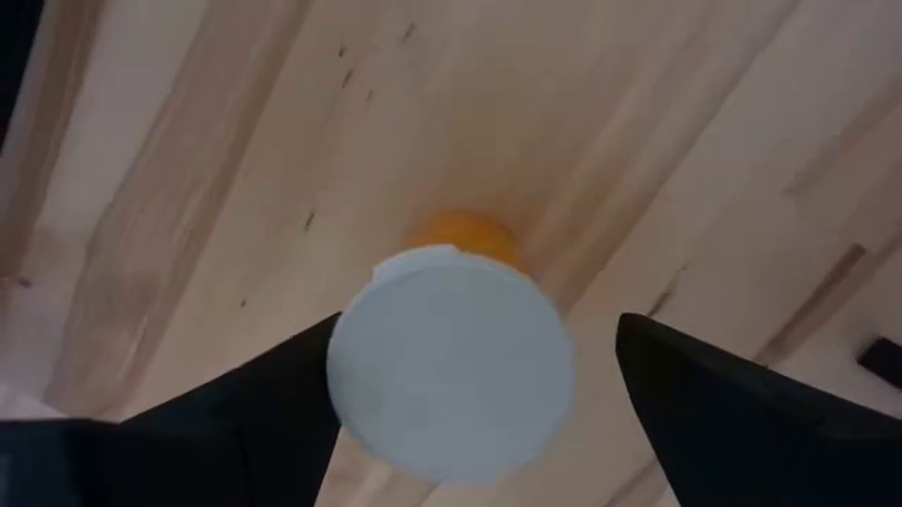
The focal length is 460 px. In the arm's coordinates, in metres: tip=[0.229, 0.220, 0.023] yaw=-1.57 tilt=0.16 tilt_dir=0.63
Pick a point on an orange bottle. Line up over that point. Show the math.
Orange bottle: pixel (453, 358)
Spot straight below the gripper: (496, 337)
Error right in the image: about -0.007 m
Error up in the image: about 0.008 m (measured in the arm's xy plane; from this camera angle, the point appears below the landing spot)
Image right, in the arm's axes = (cos(yaw), sin(yaw)) = (cos(-1.57), sin(-1.57)) = (0.001, -1.000)
Image up, in the arm's axes = (-sin(yaw), cos(yaw)) = (1.000, 0.001)
Move = error right * image right + error up * image up = -0.007 * (0.001, -1.000) + 0.008 * (1.000, 0.001) = (0.008, 0.007) m
Target = tip + move = (0.229, 0.220) + (0.008, 0.007) = (0.237, 0.227) m
Length of the move = sqrt(0.008^2 + 0.007^2) = 0.011 m
Already lined up (within 0.02 m)? 0.011 < 0.02, so yes
